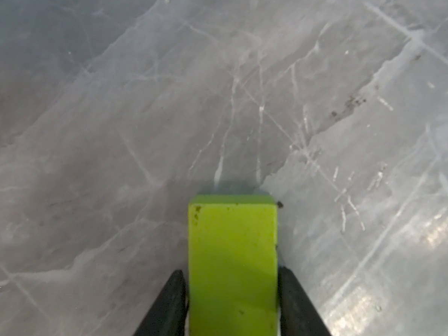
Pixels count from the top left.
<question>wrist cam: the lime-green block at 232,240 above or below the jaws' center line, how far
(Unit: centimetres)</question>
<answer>2.1 cm up in the wrist view.</answer>
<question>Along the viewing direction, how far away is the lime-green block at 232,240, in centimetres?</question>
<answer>The lime-green block at 232,240 sits about 8.6 cm away.</answer>
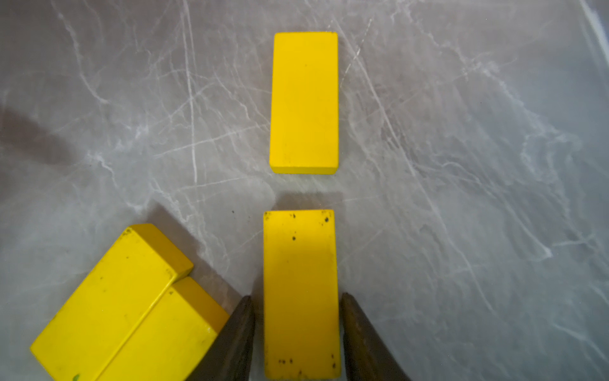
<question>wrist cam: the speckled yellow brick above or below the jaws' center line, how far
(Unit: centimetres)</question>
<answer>1.1 cm up in the wrist view.</answer>
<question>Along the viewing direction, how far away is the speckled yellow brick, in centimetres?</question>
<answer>The speckled yellow brick sits about 9.1 cm away.</answer>
